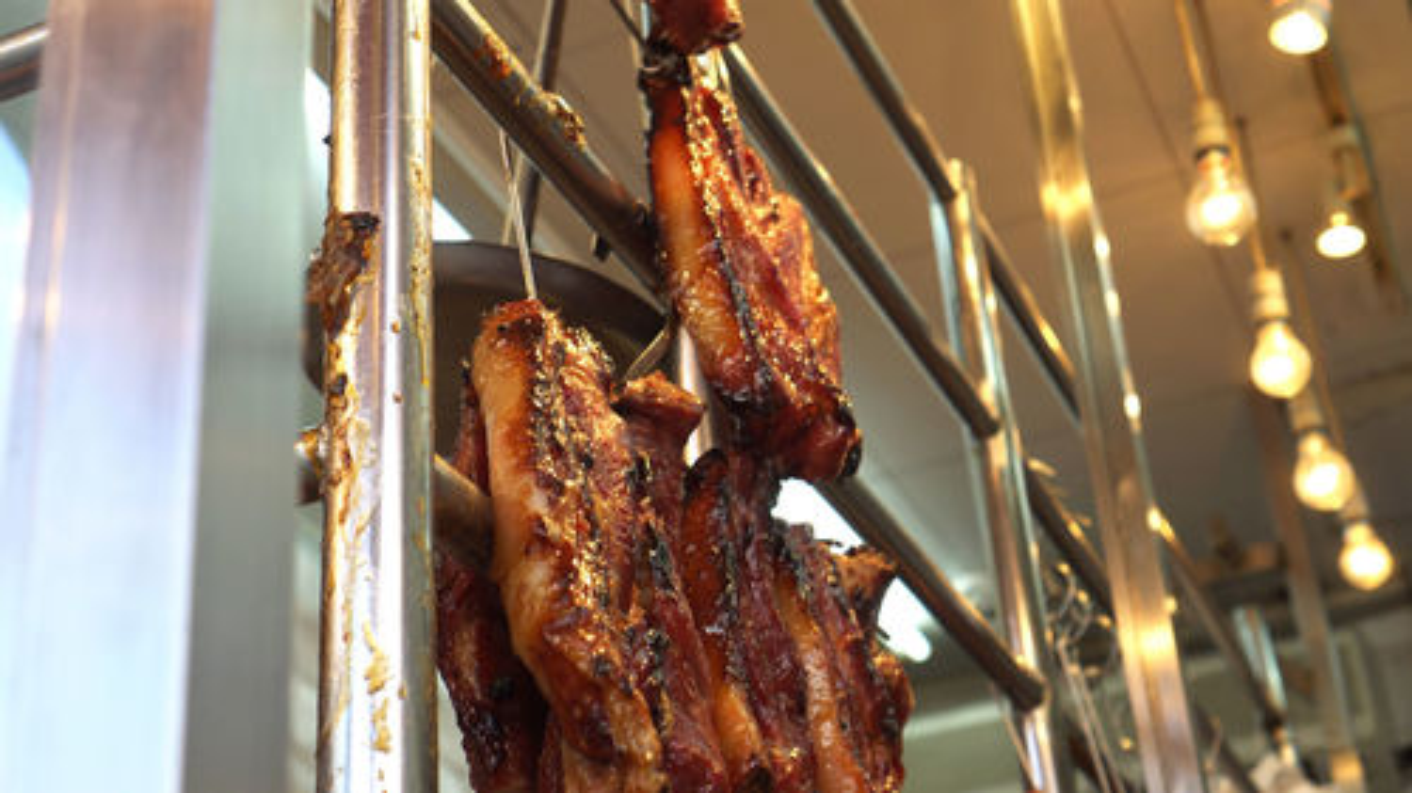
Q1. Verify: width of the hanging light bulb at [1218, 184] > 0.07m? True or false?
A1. false

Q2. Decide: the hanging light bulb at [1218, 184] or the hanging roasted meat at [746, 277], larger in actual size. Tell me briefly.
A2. The hanging roasted meat is larger.

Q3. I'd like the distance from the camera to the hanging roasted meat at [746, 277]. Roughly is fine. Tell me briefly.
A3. I'd say 1.4m.

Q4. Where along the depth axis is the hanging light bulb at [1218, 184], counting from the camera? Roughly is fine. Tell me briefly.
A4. Estimated at 2.9m.

